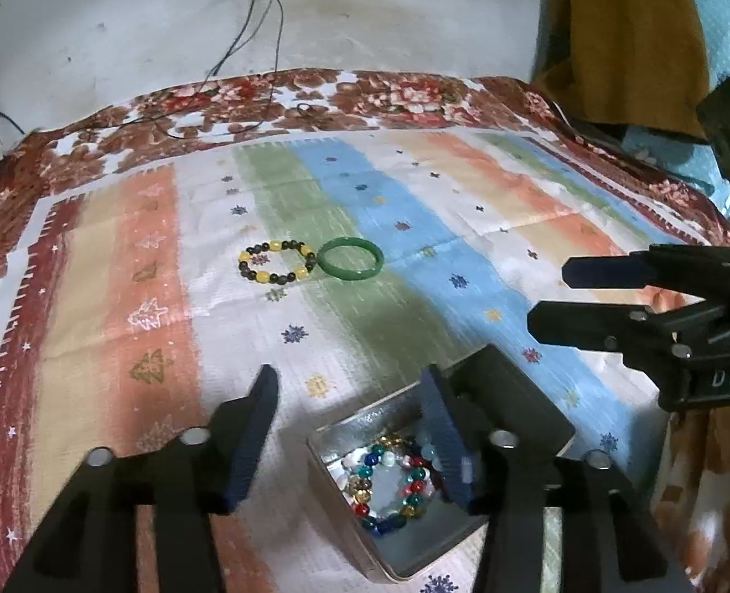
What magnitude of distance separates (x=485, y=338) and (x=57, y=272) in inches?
20.50

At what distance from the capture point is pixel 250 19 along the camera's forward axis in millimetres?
707

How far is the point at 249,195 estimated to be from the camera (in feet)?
1.527

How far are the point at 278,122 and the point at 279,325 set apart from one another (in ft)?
2.050

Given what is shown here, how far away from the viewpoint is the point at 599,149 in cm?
88.5

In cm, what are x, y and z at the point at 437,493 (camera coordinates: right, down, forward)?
(5.2, 13.6, 20.4)

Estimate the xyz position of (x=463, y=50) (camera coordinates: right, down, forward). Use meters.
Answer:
(0.394, -0.944, 1.018)

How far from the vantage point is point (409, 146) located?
2.209 ft

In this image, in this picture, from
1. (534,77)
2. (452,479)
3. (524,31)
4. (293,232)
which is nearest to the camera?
(452,479)

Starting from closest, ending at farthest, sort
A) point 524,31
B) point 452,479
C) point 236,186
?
point 452,479 → point 236,186 → point 524,31

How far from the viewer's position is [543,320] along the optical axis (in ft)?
0.408

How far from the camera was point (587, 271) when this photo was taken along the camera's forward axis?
0.548 ft

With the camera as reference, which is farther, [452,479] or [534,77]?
[534,77]

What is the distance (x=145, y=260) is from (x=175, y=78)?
0.781 metres

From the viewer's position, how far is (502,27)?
0.987 m

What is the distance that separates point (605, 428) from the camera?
236mm

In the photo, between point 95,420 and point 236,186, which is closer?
point 95,420

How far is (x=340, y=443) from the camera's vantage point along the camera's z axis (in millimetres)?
193

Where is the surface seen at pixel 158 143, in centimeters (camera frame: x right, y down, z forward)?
(-45.3, -33.7, 59.2)

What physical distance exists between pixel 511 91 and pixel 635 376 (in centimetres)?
116.9

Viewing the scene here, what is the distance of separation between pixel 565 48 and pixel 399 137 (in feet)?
3.476

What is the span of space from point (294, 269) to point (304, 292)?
3.9cm

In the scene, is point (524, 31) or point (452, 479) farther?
point (524, 31)
